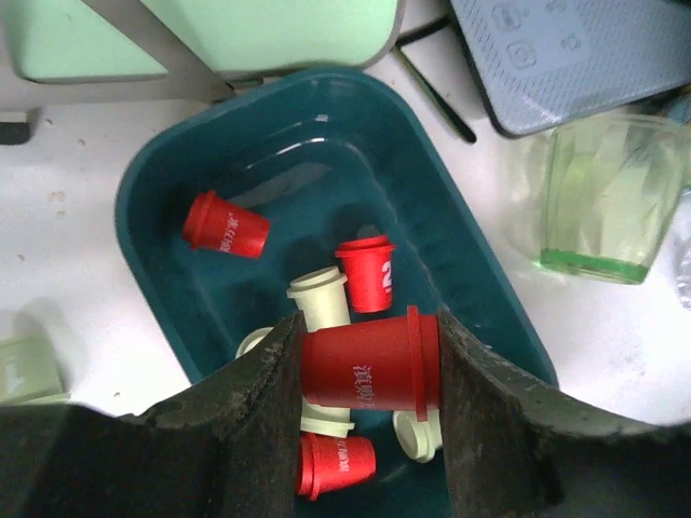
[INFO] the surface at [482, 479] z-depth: 8.4 centimetres
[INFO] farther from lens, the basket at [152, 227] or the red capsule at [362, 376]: the basket
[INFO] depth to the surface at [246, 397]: 8.0 centimetres
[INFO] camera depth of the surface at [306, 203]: 27.1 centimetres
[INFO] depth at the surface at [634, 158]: 24.1 centimetres
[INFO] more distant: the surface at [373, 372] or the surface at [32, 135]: the surface at [32, 135]
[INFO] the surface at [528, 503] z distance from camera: 6.3 centimetres
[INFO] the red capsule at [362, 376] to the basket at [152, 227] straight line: 15.7 centimetres
